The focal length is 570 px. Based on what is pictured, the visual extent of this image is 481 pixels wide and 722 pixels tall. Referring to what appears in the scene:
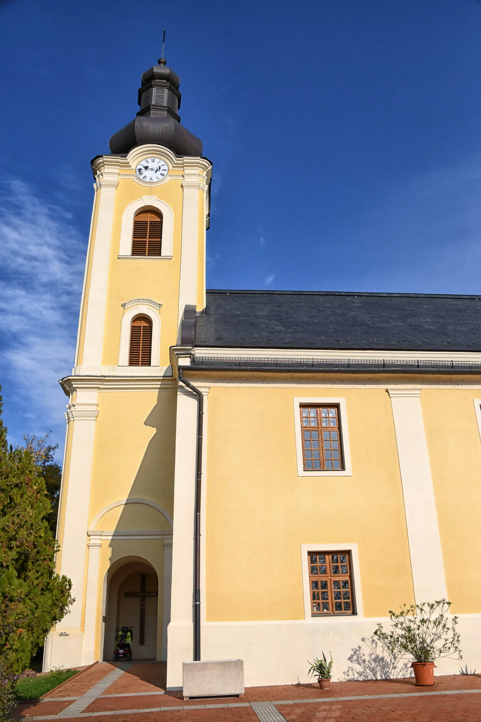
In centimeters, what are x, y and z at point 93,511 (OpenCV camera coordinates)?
(-438, 450, 1709)

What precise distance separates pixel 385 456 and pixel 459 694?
16.8 ft

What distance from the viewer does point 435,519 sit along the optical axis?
1330 cm

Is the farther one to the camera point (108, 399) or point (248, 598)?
point (108, 399)

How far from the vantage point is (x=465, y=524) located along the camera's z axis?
13.3 meters

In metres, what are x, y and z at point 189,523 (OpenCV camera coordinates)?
(-1.13, 3.62, 12.74)

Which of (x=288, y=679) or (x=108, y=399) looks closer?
(x=288, y=679)

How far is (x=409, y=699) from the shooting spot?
1014 centimetres

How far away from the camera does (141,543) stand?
1688 cm

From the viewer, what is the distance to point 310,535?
12914 millimetres

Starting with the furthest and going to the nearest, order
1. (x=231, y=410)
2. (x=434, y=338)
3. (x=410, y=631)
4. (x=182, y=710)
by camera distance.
(x=434, y=338)
(x=231, y=410)
(x=410, y=631)
(x=182, y=710)

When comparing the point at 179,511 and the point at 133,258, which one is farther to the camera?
the point at 133,258

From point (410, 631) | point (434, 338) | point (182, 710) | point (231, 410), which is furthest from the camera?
point (434, 338)

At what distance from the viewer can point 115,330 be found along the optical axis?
1983 centimetres

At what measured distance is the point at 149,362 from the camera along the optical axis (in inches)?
766

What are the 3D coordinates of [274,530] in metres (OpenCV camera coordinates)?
(0.77, 3.81, 12.88)

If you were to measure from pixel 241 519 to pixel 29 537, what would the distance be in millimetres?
4707

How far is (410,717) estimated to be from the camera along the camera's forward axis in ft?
29.0

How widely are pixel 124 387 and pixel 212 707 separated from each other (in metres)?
10.5

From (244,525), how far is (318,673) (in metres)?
3.29

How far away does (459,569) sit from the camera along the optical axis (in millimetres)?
12938

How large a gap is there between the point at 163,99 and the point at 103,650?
2290cm

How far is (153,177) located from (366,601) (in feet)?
57.1
